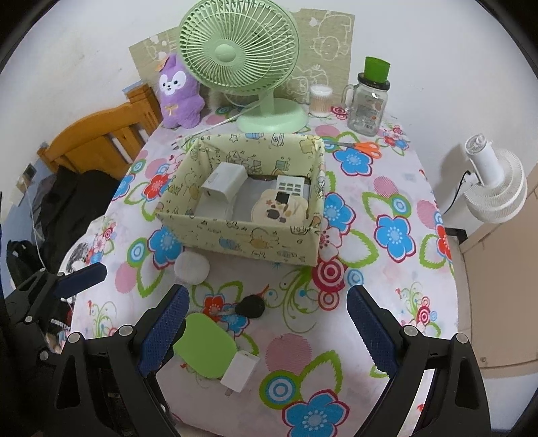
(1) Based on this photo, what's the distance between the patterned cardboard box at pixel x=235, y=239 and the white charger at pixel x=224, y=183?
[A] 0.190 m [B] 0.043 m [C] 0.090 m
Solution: C
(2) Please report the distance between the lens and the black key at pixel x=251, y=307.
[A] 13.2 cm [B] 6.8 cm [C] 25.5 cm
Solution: C
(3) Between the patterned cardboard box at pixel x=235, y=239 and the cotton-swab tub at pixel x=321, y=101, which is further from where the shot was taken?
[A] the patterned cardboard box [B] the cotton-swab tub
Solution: B
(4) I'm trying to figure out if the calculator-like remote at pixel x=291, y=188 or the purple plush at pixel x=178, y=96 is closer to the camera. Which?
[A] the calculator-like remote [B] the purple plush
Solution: A
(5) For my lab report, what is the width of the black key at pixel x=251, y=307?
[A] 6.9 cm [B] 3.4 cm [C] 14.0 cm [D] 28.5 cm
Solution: B
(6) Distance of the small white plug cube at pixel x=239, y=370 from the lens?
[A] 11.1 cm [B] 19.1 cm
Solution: B
